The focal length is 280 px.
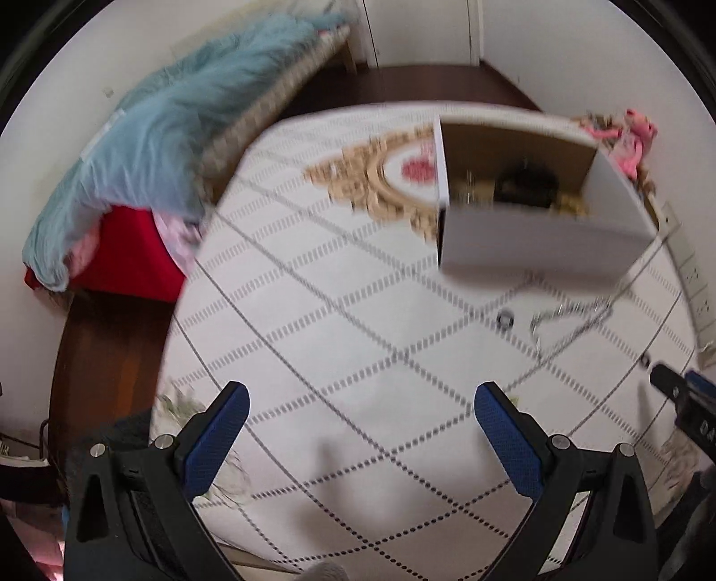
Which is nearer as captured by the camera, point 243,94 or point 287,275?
point 287,275

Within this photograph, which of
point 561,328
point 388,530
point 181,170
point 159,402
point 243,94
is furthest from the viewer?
point 243,94

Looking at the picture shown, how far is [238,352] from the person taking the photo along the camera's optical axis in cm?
20.7

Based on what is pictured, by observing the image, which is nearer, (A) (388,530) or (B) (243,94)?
(A) (388,530)

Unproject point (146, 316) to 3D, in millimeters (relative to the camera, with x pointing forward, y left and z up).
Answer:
(843, 841, -49)

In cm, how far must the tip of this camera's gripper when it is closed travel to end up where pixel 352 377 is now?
5.5

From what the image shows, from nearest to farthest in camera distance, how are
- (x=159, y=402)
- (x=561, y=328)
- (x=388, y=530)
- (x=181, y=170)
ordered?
(x=388, y=530) < (x=561, y=328) < (x=159, y=402) < (x=181, y=170)

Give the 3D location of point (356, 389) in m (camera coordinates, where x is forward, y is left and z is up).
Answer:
(0.179, 0.002, -0.058)

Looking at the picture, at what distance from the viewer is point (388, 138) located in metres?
0.304

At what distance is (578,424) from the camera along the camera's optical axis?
13.4cm

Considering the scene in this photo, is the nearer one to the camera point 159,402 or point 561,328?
point 561,328

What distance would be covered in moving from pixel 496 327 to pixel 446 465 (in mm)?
101

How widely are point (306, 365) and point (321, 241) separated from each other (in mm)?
112

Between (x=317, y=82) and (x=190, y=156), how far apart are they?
199.2 cm

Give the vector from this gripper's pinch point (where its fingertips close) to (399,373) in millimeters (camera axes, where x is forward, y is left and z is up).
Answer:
(48, -27, -12)

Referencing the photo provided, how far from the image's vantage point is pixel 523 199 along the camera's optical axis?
0.646 ft

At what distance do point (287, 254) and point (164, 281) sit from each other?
43.9 cm

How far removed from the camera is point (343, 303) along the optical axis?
0.210 meters

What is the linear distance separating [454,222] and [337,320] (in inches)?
4.26

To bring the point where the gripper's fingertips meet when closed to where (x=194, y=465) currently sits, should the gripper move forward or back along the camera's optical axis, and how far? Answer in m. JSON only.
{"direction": "back", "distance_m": 0.071}

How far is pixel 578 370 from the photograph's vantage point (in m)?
0.150

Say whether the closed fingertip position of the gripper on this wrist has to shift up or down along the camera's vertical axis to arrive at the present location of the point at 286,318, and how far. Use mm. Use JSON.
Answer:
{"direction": "up", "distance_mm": 23}

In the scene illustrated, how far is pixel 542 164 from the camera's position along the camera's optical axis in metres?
0.202

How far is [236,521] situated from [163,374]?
0.152 meters

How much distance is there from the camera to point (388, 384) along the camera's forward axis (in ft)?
0.579

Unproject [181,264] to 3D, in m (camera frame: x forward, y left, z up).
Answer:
(0.429, 0.332, 0.072)

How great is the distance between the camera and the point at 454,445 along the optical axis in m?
0.150
